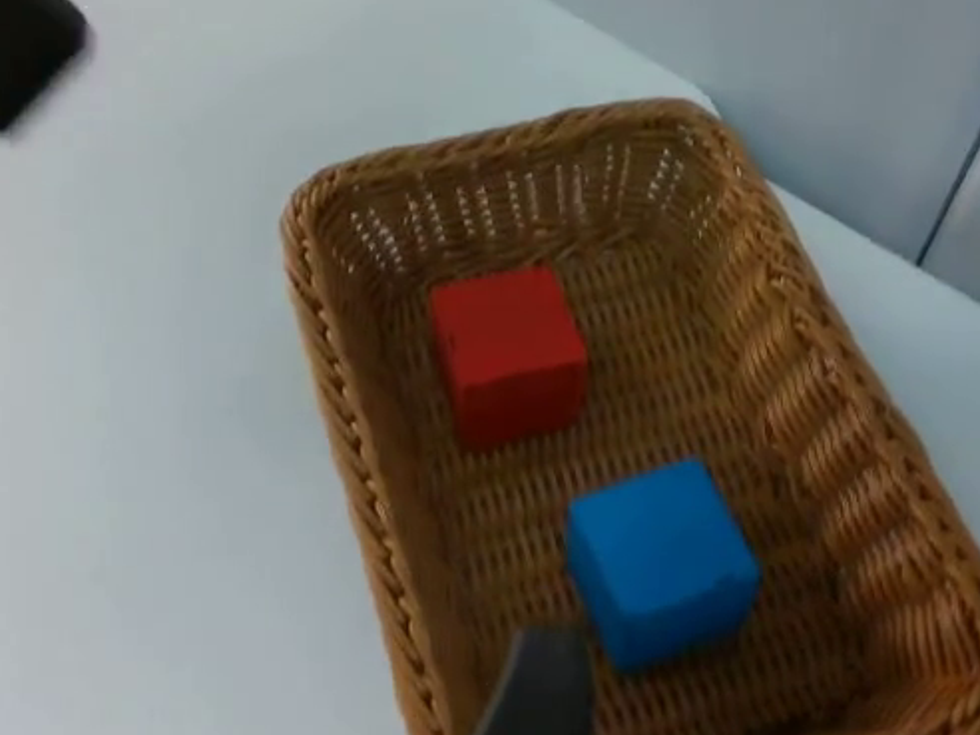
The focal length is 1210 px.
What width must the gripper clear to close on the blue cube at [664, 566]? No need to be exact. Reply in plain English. My estimate is 62 millimetres.
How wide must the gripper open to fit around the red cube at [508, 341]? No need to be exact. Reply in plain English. 53 millimetres
